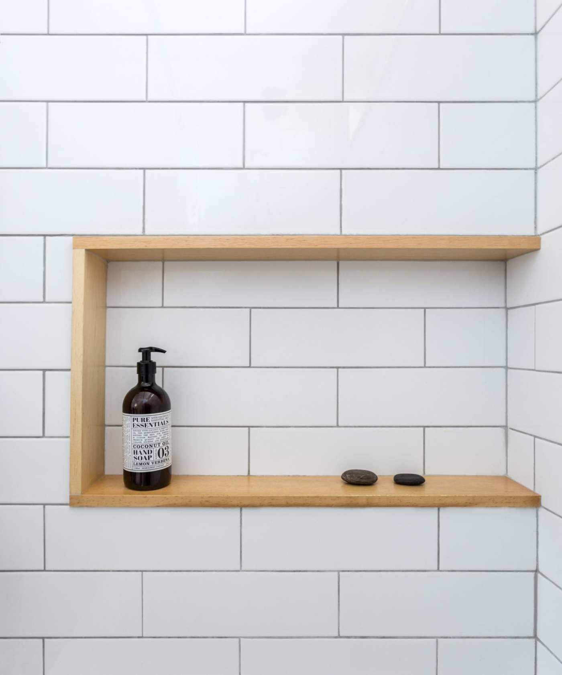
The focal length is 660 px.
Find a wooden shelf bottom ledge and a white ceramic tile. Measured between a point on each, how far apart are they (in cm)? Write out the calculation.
Wooden shelf bottom ledge: pixel (310, 492), depth ≈ 102.9 cm
White ceramic tile: pixel (339, 539), depth ≈ 102.2 cm
Offset across the image ≈ 8.4 cm
Depth offset = 102.9 - 102.2 = 0.7 cm
Total distance = √(offset across the image² + depth offset²) = √(8.4² + 0.7²) = 8.4 cm
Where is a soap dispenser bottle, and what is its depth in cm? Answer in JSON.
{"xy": [146, 429], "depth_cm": 102.4}
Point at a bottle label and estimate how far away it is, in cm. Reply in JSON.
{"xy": [146, 441], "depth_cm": 102.4}
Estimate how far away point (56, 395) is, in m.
1.05
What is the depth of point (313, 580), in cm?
102.7
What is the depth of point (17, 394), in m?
1.05
